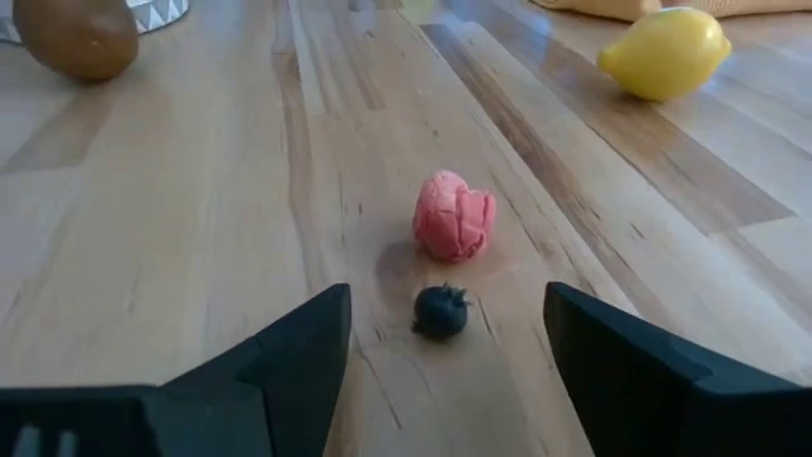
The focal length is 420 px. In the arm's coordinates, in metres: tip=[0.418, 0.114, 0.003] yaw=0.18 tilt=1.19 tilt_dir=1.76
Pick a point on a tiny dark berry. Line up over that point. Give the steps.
Tiny dark berry: pixel (442, 311)
Going straight down, the gripper lands at: (453, 321)
Gap right in the picture ≈ -0.003 m
Gap up in the picture ≈ 0.003 m
Picture right, in the arm's axes = (cos(yaw), sin(yaw)) = (cos(0.18), sin(0.18)) = (0.984, 0.179)
Picture up, in the arm's axes = (-sin(yaw), cos(yaw)) = (-0.179, 0.984)
Move = gap right × picture right + gap up × picture up = -0.003 × (0.984, 0.179) + 0.003 × (-0.179, 0.984) = (-0.003, 0.002) m
New position = tip + move = (0.418, 0.114) + (-0.003, 0.002) = (0.415, 0.116) m
Length of the move = √((-0.003)² + 0.002²) = 0.004 m
Already lined up (within 0.02 m)? 0.004 < 0.02, so yes
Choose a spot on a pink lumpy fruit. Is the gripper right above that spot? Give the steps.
Pink lumpy fruit: pixel (453, 215)
Going straight down, the gripper lands at: (453, 321)
Gap right in the picture ≈ 0.001 m
Gap up in the picture ≈ 0.029 m
Picture right, in the arm's axes = (cos(yaw), sin(yaw)) = (cos(0.18), sin(0.18)) = (0.984, 0.179)
Picture up, in the arm's axes = (-sin(yaw), cos(yaw)) = (-0.179, 0.984)
Move = gap right × picture right + gap up × picture up = 0.001 × (0.984, 0.179) + 0.029 × (-0.179, 0.984) = (-0.004, 0.029) m
New position = tip + move = (0.418, 0.114) + (-0.004, 0.029) = (0.414, 0.143) m
Length of the move = √((-0.004)² + 0.029²) = 0.029 m
Lined up (within 0.02 m)? 0.029 ≥ 0.02, so no
